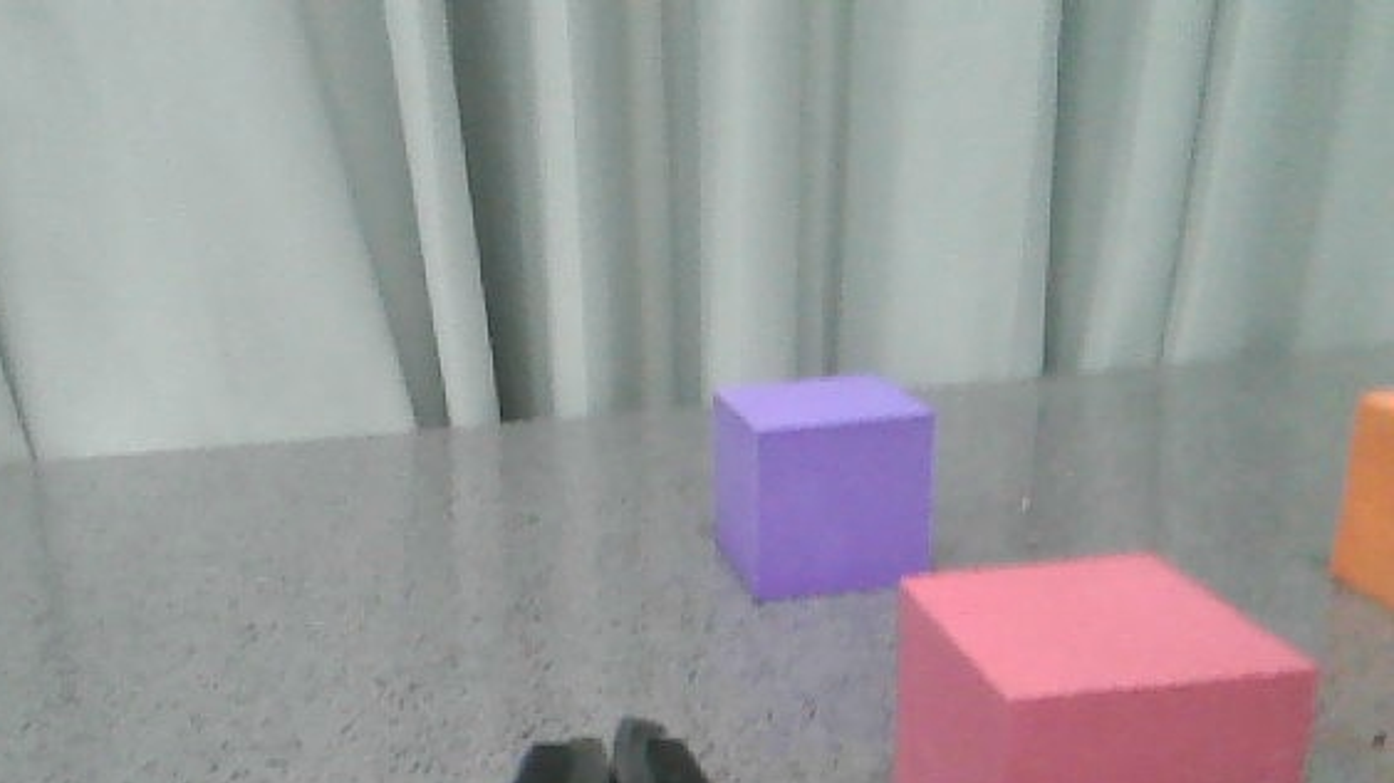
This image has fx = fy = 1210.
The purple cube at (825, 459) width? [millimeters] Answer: About 78 mm, judging by the image.
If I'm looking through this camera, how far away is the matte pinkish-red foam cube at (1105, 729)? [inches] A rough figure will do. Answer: Depth: 9 in.
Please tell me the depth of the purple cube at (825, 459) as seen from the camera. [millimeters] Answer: About 398 mm.
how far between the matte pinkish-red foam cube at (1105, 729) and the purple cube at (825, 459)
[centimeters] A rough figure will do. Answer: Estimated: 18 cm.
